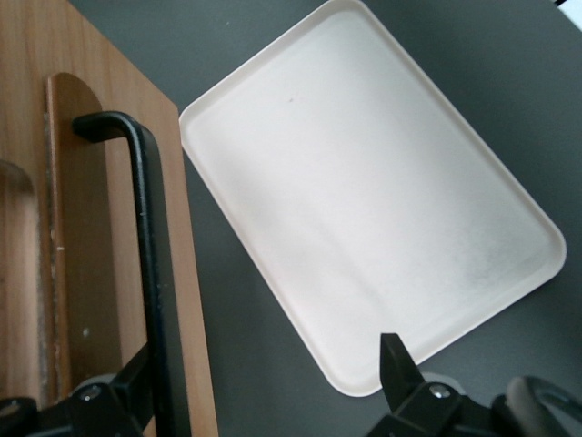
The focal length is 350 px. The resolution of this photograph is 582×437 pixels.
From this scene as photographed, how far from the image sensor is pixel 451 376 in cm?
34.8

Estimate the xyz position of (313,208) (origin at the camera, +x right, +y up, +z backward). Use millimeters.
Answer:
(20, 12, -393)

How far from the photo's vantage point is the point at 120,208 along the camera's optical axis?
176 mm

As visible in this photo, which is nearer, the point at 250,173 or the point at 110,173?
the point at 110,173

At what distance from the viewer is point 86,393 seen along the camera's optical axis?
98mm

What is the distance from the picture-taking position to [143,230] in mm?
131

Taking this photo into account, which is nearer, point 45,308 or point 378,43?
point 45,308

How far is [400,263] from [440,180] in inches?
3.87

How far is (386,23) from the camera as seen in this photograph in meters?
0.405

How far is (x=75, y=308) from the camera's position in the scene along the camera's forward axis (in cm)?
13.4

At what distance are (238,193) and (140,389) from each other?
309mm

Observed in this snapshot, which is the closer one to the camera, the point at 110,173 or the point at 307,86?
the point at 110,173

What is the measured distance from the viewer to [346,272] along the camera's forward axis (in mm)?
378

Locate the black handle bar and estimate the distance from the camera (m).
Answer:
[150, 273], 0.128 m

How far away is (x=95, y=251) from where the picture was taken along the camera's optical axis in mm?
152

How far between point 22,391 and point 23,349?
1.5 cm

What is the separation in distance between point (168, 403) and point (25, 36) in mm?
157

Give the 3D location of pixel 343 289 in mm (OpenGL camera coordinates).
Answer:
(52, -76, -377)
